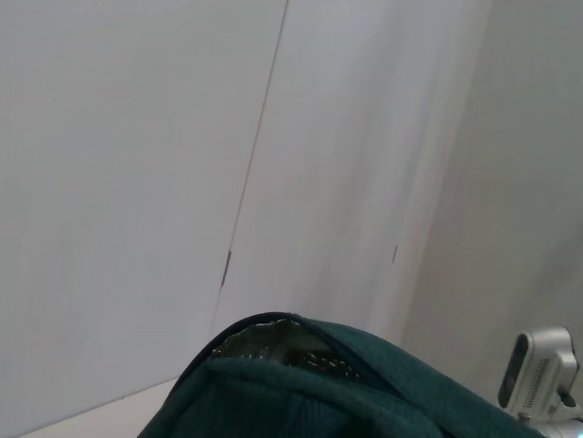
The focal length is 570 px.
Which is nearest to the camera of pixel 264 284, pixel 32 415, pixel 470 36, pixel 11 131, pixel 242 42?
pixel 11 131

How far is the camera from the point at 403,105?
103.9 centimetres

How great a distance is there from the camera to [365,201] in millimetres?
986

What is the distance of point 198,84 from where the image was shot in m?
0.513

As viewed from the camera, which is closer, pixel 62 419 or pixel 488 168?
pixel 62 419

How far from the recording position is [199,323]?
0.617m

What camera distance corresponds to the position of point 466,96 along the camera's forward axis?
1.479 metres

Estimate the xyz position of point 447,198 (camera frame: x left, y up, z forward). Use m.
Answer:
(-0.405, 0.054, 1.501)

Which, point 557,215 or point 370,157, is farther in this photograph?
point 557,215

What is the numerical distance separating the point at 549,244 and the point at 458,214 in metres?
0.222

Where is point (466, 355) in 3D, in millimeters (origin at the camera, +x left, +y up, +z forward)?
(-440, -344, 1460)

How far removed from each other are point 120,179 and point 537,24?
131.4cm

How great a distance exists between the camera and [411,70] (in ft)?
3.357

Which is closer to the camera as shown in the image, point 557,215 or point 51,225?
point 51,225

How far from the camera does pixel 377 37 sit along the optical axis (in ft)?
2.781

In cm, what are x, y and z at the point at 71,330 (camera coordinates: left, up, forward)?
(17.2, -8.7, 45.3)

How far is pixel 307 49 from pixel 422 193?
73.1cm

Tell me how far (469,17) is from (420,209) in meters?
0.438

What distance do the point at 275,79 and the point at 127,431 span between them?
1.241 ft

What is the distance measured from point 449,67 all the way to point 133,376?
98.9cm

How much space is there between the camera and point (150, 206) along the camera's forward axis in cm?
49.7

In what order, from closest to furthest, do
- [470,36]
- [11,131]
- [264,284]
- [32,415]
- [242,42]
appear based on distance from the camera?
[11,131], [32,415], [242,42], [264,284], [470,36]

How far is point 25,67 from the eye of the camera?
0.359 meters
